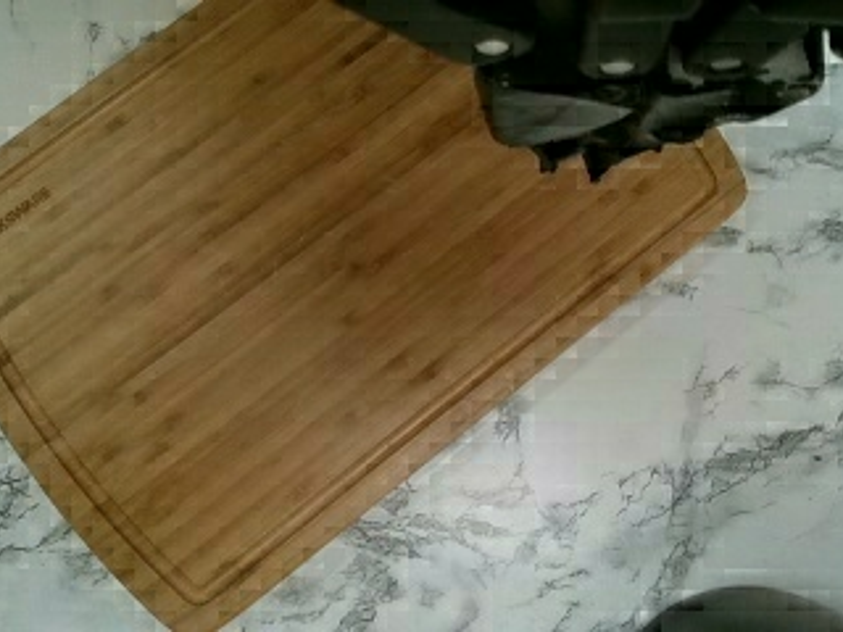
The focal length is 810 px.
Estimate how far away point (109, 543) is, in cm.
43.0
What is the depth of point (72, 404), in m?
0.443
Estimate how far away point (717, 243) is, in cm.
47.0
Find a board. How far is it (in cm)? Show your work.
Location: (296, 304)
Opposite edges: (158, 35), (471, 423)
Size in the image = √((471 − 158)² + (423 − 35)²) = 499 px
Physical size ≈ 29.3 cm
Distance from the camera = focal length × physical size ÷ size in the image = 810 × 29.3 ÷ 499 = 47.6 cm
